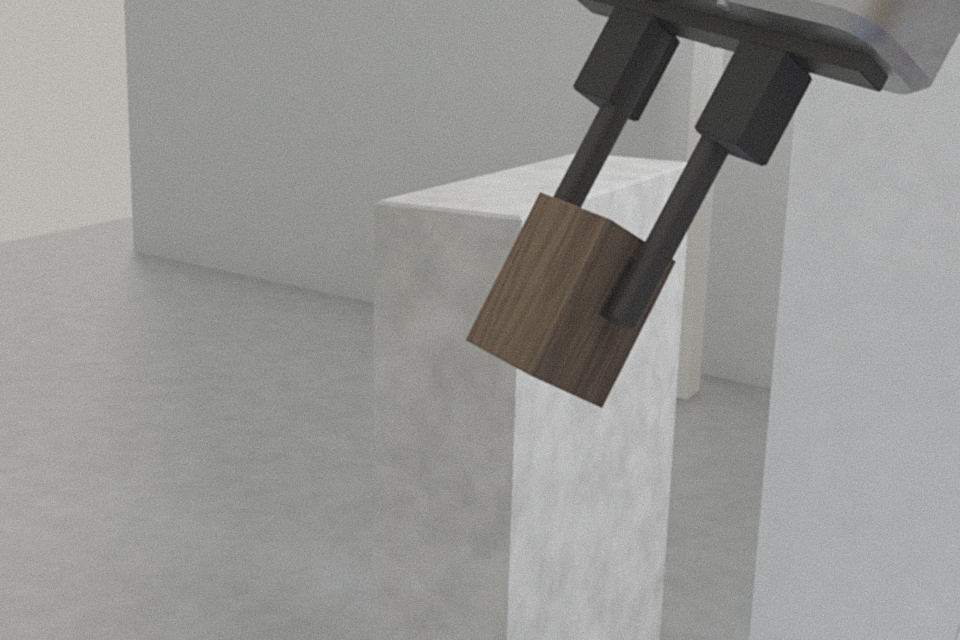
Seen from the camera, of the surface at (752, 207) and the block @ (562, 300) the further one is the surface at (752, 207).
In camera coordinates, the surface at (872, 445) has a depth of 6 ft.
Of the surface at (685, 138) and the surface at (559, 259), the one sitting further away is the surface at (685, 138).
